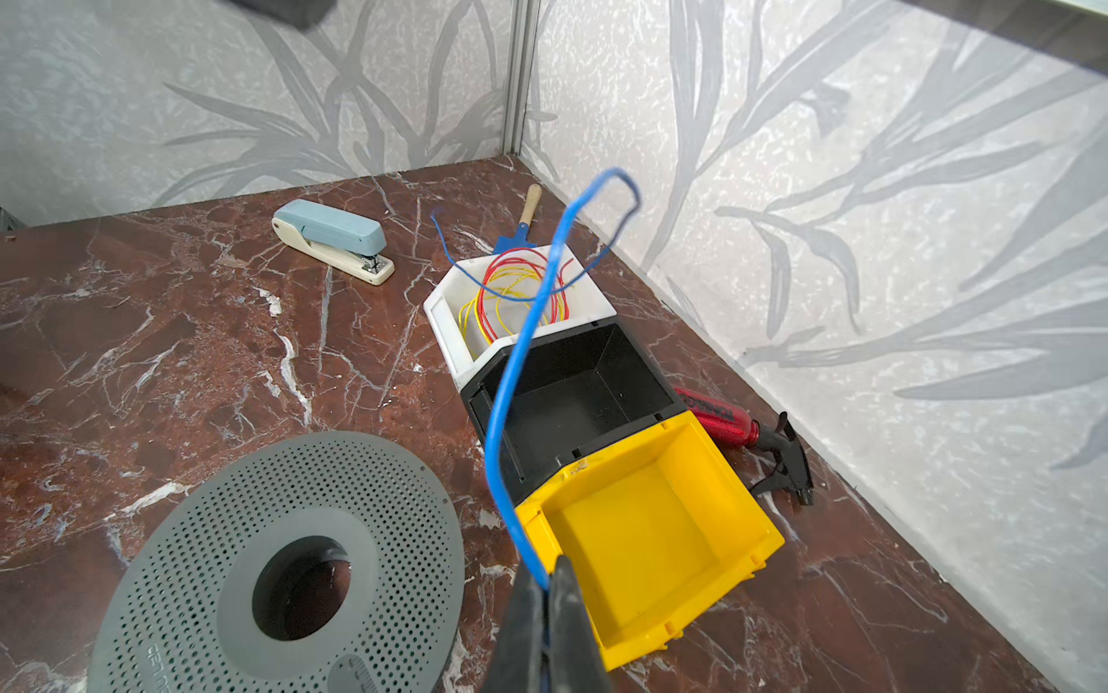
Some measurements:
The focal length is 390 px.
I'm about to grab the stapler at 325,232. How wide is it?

7.3 cm

